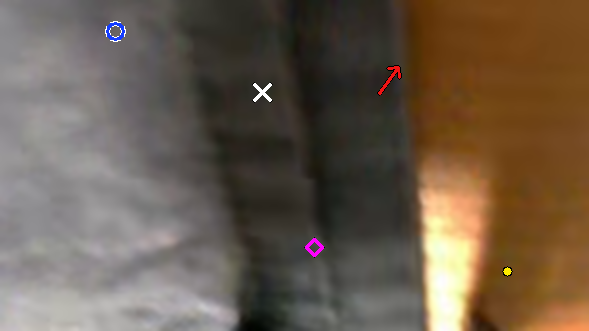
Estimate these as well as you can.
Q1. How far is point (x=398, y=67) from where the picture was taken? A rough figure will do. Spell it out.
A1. seven centimetres

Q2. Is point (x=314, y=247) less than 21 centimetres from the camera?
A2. yep

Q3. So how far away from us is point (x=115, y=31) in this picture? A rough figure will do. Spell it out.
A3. seven centimetres

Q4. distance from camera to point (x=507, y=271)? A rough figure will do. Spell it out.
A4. nine centimetres

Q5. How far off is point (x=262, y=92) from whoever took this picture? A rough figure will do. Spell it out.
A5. seven centimetres

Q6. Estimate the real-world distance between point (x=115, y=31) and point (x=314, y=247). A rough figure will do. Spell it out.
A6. four centimetres

